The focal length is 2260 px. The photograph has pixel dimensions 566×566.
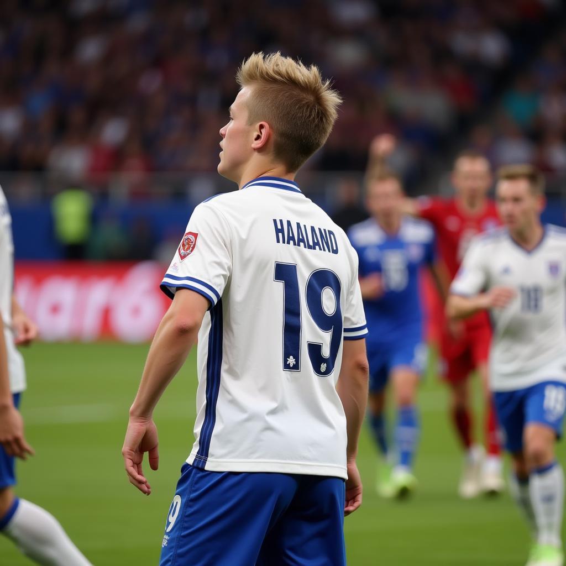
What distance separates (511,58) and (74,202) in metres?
12.1

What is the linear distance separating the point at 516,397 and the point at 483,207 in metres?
6.28

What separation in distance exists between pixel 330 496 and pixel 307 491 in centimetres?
9

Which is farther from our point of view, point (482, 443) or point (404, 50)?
point (404, 50)

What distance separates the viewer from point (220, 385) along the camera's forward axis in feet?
21.7

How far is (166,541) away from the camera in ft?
21.4

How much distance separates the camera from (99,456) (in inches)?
774

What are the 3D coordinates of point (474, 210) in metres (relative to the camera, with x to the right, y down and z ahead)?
(1.62, -0.62, 19.14)

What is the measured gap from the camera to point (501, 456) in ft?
67.4

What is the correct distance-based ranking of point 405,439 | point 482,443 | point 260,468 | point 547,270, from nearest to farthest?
point 260,468 < point 547,270 < point 405,439 < point 482,443

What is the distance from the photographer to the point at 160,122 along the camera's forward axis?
47.3 m

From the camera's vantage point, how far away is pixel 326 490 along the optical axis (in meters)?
6.79

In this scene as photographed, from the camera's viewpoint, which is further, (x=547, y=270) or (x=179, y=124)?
(x=179, y=124)

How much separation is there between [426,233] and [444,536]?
17.0 ft

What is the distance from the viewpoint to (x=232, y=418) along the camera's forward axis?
257 inches

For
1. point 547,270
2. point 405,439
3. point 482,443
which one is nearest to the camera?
point 547,270

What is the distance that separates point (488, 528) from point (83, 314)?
939 inches

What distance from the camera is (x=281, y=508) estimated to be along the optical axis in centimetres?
661

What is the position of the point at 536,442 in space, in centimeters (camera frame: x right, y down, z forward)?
(137, 86, 1223)

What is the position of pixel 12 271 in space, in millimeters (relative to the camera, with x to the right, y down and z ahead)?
(-1106, -49, 9242)

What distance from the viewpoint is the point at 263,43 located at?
5044cm

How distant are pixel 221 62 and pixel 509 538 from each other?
36005 mm

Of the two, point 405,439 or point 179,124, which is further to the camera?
point 179,124
